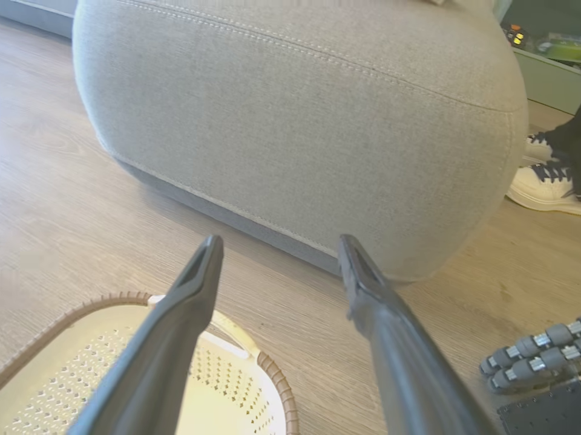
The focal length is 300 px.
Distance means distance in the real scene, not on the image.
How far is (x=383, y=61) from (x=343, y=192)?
0.129 m

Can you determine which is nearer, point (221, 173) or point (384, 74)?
point (384, 74)

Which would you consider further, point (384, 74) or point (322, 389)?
point (322, 389)

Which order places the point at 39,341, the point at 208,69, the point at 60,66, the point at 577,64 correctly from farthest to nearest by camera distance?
the point at 577,64, the point at 60,66, the point at 208,69, the point at 39,341

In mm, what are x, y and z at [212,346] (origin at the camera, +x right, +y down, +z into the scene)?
(-74, 122, 283)

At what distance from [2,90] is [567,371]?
123.7 centimetres

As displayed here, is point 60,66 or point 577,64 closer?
point 60,66

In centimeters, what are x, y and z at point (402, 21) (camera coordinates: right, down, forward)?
(11.1, -19.5, 28.5)

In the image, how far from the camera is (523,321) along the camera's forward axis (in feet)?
1.704

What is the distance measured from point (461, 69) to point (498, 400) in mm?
423

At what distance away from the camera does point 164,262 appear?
482 millimetres

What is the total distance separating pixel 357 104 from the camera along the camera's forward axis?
0.264 metres

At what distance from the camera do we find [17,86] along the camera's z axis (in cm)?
75.4

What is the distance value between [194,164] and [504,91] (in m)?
0.347

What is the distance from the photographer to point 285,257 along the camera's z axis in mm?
522

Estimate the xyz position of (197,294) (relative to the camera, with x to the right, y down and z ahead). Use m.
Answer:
(-0.026, 0.021, 0.082)

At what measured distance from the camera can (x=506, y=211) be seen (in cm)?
73.2

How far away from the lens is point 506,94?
263mm

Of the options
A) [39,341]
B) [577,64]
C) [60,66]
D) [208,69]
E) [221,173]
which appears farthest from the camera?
[577,64]

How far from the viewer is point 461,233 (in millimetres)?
319

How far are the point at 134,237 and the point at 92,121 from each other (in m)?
0.195

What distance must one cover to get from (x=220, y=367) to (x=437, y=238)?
26.6 centimetres

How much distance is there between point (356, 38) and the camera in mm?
263
